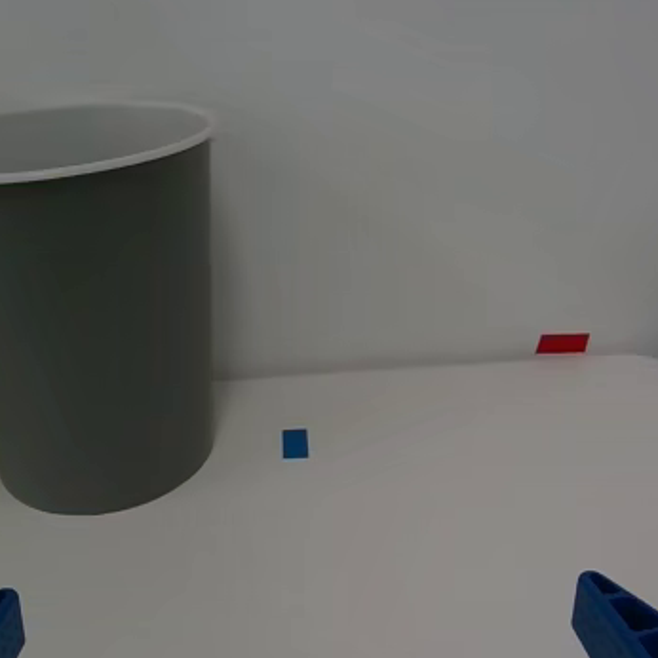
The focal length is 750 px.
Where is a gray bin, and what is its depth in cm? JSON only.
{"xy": [73, 291], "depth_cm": 39.8}
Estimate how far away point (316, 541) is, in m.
0.462
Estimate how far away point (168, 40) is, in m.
0.507
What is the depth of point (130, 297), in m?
0.416
